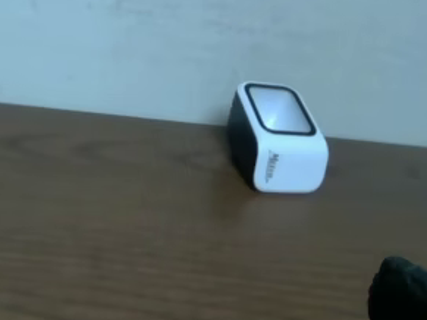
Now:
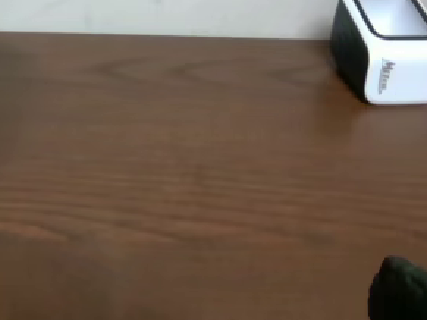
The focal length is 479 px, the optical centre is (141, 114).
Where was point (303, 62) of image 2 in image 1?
[201, 147]
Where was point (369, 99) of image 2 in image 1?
[257, 186]
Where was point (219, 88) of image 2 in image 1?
[121, 168]
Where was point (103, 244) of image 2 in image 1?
out of view
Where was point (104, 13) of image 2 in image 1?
[16, 85]
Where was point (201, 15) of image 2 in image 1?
[110, 94]
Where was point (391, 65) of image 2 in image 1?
[276, 157]
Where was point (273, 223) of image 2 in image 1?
[163, 308]
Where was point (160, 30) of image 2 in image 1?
[70, 105]
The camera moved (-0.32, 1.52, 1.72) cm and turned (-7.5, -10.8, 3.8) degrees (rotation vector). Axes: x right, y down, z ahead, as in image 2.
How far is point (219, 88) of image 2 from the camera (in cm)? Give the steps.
Same point in image 1: (121, 168)
Lens distortion: small
With the camera's turn undone = (121, 168) rotated by (7.5, 10.8, -3.8) degrees = (213, 103)
Parallax in y = 103 − 88 = 15 px
Pixels from centre = 103 − 114 = -11 px
Depth = (focal length × move down − pixels from centre × move ahead) ÷ parallax = (479 × 1.52 − (-11) × 1.72) ÷ 15 = (728.08 − (-18.92)) ÷ 15 = 747 ÷ 15 = 49.8 cm
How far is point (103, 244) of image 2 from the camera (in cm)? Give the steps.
Same point in image 1: out of view, so can't triangulate
Estimated depth ≈ 31.7 cm
